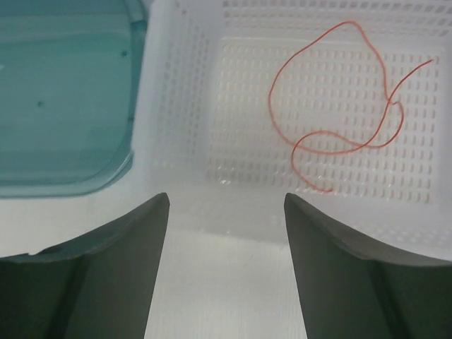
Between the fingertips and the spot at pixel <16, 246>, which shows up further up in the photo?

the fingertips

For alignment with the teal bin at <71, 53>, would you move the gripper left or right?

left

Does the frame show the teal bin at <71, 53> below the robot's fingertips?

no

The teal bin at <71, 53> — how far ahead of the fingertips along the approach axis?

11.9 inches

